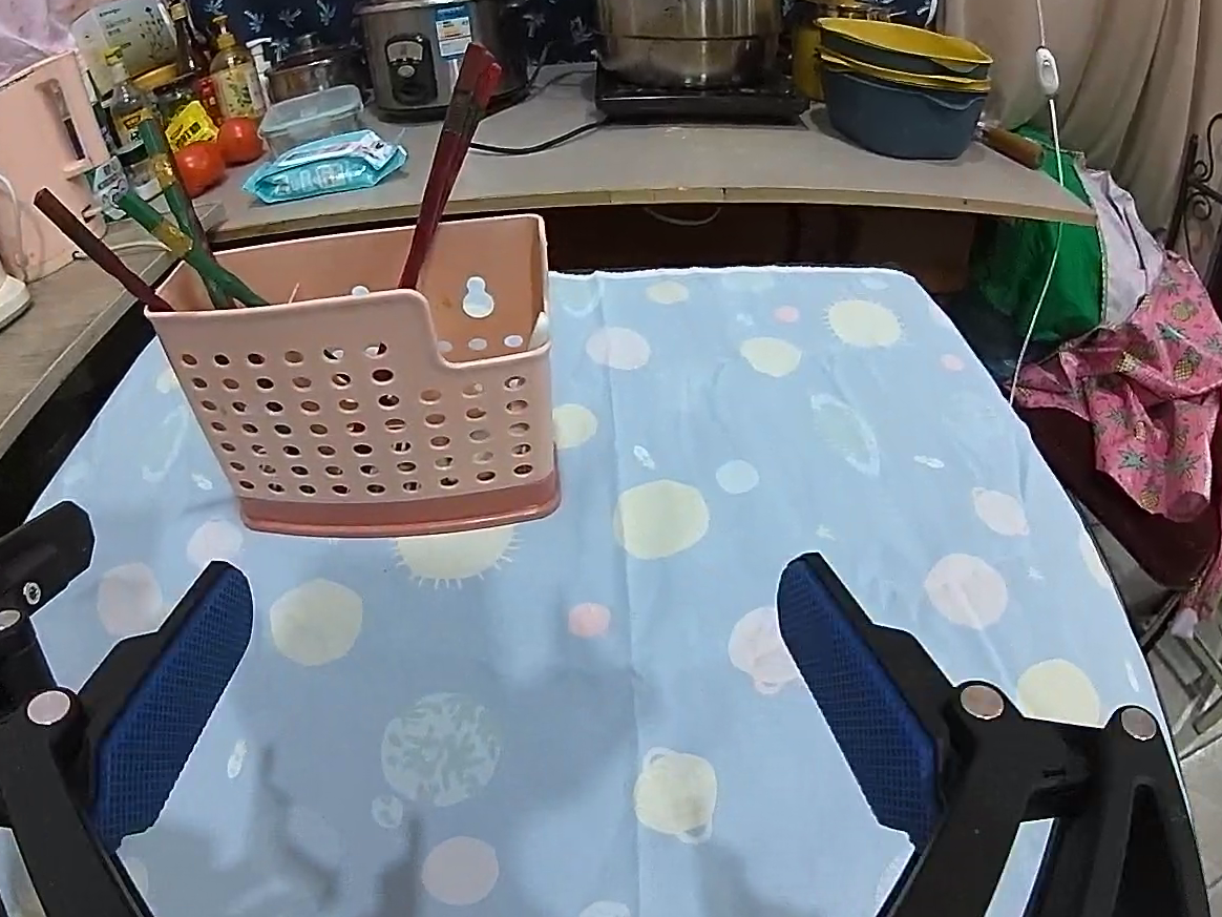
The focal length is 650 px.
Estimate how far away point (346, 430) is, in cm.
30.0
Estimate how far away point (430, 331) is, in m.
0.27
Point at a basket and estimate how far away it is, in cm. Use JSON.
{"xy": [358, 407], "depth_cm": 29.1}
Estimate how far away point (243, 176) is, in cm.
84.8
